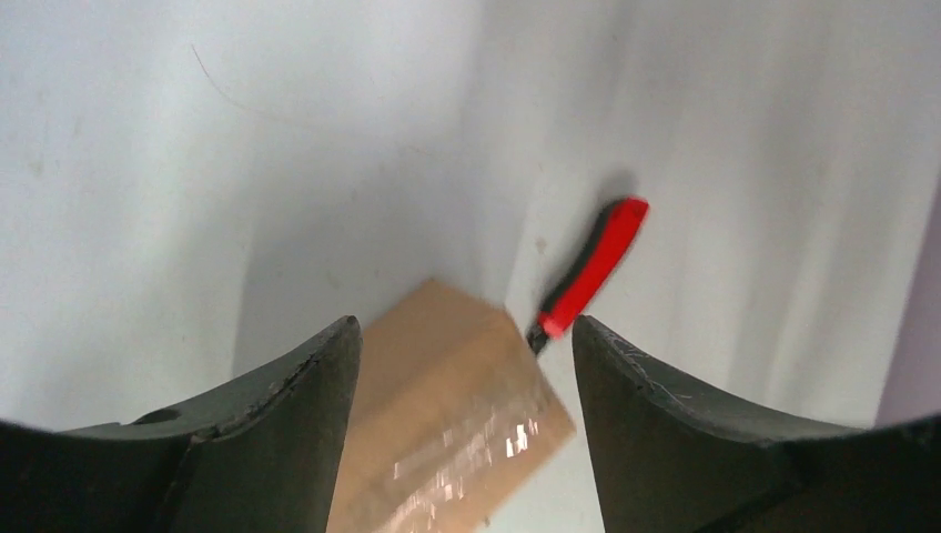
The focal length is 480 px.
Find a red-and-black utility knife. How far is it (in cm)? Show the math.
Pixel: (621, 215)
Opposite edges: (571, 265), (602, 285)
Size in the image = sqrt((602 - 571)^2 + (285 - 265)^2) = 37 px
Real size: about 3.1 cm
Depth = focal length * real size / size in the image = 480 * 3.1 / 37 = 40.2 cm
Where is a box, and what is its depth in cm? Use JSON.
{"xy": [458, 416], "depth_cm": 25.2}
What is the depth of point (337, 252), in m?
0.333
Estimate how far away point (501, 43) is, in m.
0.363
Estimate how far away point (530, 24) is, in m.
0.372
